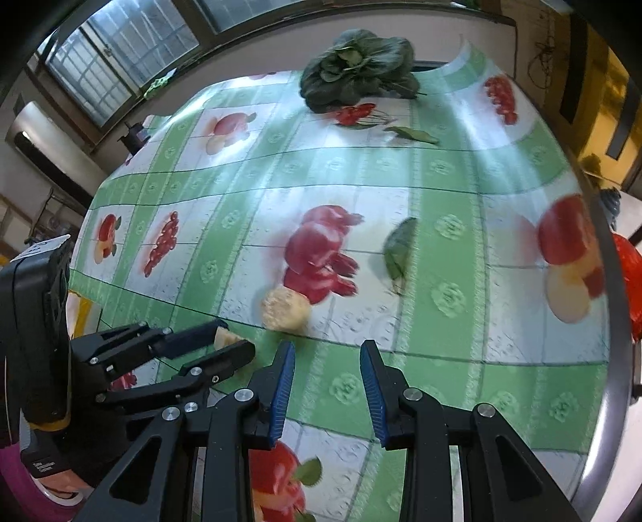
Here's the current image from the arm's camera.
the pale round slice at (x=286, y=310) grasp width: 4 centimeters
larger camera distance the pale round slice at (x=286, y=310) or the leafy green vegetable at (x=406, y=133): The leafy green vegetable
